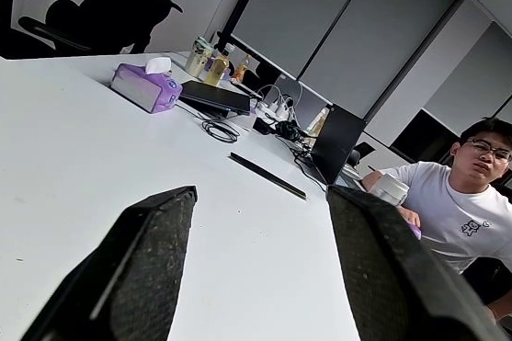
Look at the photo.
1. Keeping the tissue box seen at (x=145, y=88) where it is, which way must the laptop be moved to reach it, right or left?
left
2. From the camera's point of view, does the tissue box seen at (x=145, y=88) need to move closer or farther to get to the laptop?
farther
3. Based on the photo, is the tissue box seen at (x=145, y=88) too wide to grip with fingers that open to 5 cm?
yes
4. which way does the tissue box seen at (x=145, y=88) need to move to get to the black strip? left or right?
right
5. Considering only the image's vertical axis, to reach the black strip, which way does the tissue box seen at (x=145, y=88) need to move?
down
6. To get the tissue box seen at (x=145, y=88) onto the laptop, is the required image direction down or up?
down
